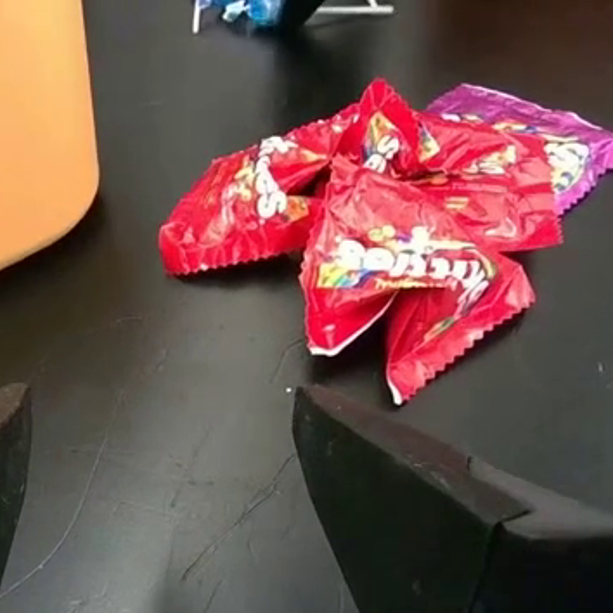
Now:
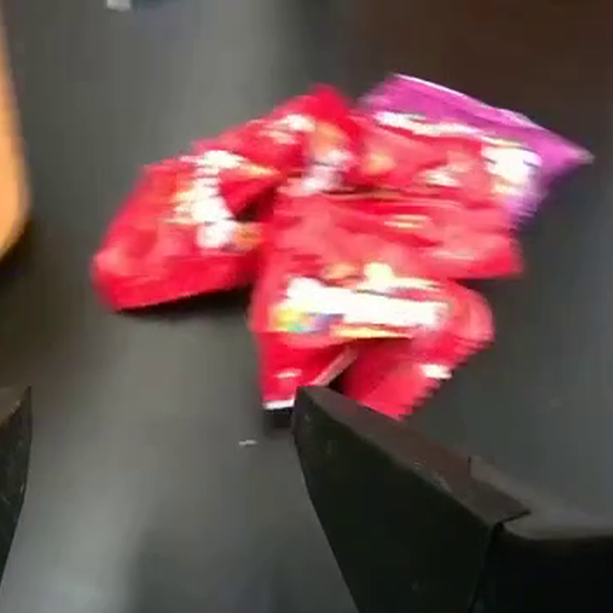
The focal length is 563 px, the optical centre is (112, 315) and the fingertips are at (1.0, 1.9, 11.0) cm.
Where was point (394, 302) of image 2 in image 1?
[433, 261]
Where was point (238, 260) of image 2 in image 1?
[290, 229]
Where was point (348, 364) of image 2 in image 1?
[389, 315]
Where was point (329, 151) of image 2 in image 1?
[384, 141]
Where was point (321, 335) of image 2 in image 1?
[364, 288]
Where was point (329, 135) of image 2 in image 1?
[384, 126]
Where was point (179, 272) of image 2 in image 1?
[236, 240]
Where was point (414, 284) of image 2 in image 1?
[453, 246]
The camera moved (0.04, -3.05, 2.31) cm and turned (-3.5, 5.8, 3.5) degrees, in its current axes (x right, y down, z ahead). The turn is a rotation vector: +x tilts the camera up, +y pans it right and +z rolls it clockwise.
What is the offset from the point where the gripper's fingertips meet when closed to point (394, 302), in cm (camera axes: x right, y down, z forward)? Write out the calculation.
Same point in image 1: (433, 261)
Lens distortion: small
Corrected for the turn = (433, 261) rotated by (3.5, -5.8, -3.5) degrees = (359, 213)
Shift in y = 213 - 302 = -89 px
Pixels from centre = 213 - 315 = -102 px
Depth = (focal length · move down - pixels from centre · move ahead) / shift = (563 · (-3.05) - (-102) · 2.31) / (-89) = (-1717.15 - (-235.62)) / (-89) = -1481.53 / (-89) = 16.6 cm
Right of the camera = (x - centre x) · depth / focal length = (394 - 112) · 16.6 / 563 = 8.3 cm
Down from the camera = (y - centre y) · depth / focal length = (302 - 315) · 16.6 / 563 = -0.4 cm
From the fingertips = (right, down, depth) - fingertips = (8.3, -0.4, 16.6) - (1.0, 1.9, 11.0) = (7.3, -2.3, 5.6) cm
Would the fingertips close on that exact spot? no
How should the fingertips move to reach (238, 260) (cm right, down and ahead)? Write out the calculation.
Same point in image 1: (290, 229)
Lens distortion: small
Corrected for the turn = (290, 229) rotated by (3.5, -5.8, -3.5) degrees = (224, 187)
Shift in y = 187 - 260 = -73 px
Pixels from centre = 187 - 315 = -128 px
Depth = (focal length · move down - pixels from centre · move ahead) / shift = (563 · (-3.05) - (-128) · 2.31) / (-73) = (-1717.15 - (-295.68)) / (-73) = -1421.47 / (-73) = 19.5 cm
Right of the camera = (x - centre x) · depth / focal length = (238 - 112) · 19.5 / 563 = 4.4 cm
Down from the camera = (y - centre y) · depth / focal length = (260 - 315) · 19.5 / 563 = -1.9 cm
From the fingertips = (right, down, depth) - fingertips = (4.4, -1.9, 19.5) - (1.0, 1.9, 11.0) = (3.4, -3.8, 8.5) cm
Would the fingertips close on that exact spot? no
